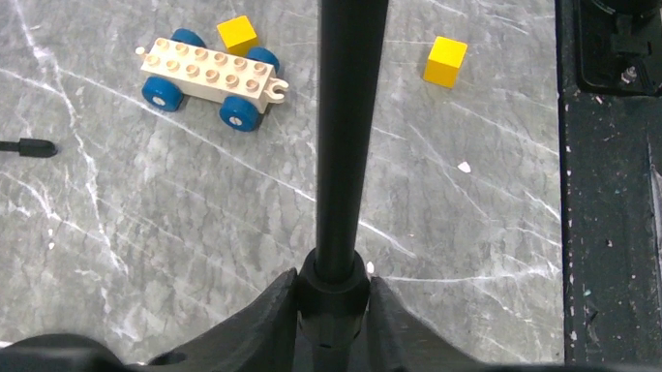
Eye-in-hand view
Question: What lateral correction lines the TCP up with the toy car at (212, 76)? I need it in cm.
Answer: left by 9.9 centimeters

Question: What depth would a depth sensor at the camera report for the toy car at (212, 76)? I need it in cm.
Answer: 30.6 centimeters

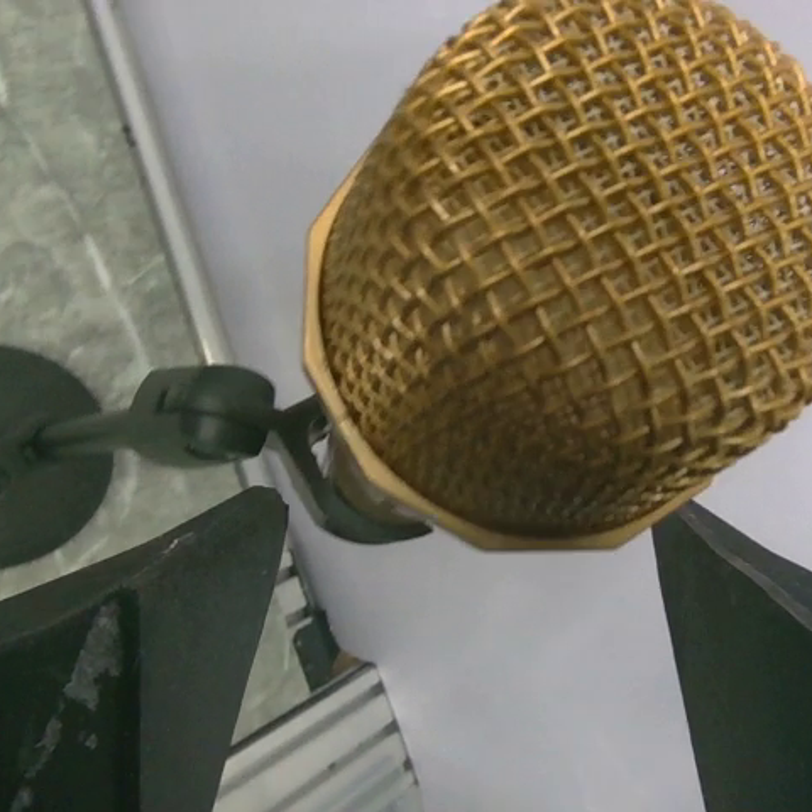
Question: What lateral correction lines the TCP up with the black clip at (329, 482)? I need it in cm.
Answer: left by 3.1 centimeters

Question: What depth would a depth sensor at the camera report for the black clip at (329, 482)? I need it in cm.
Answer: 16.7 centimeters

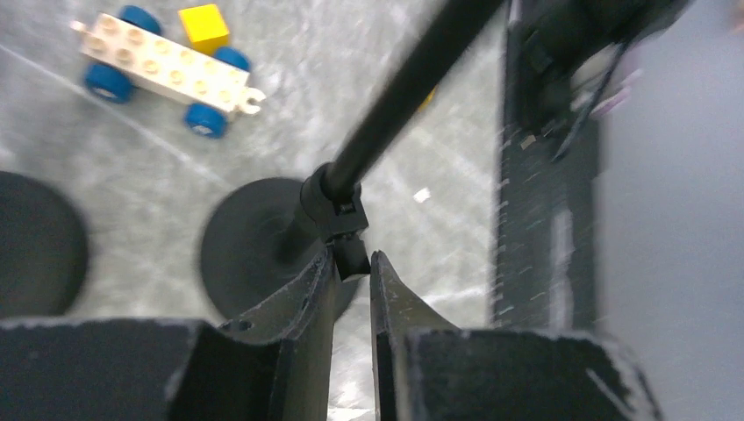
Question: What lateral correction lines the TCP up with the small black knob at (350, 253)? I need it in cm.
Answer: left by 0.1 centimeters

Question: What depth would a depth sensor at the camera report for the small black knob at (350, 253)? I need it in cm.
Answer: 13.2 centimeters

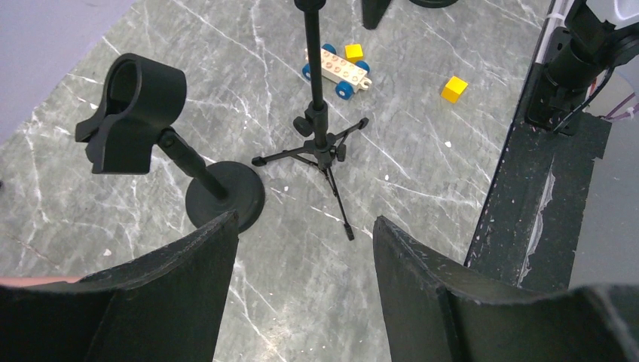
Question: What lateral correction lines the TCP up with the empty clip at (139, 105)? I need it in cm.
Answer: left by 12.1 centimeters

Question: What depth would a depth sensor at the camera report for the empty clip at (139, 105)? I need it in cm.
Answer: 22.8 centimeters

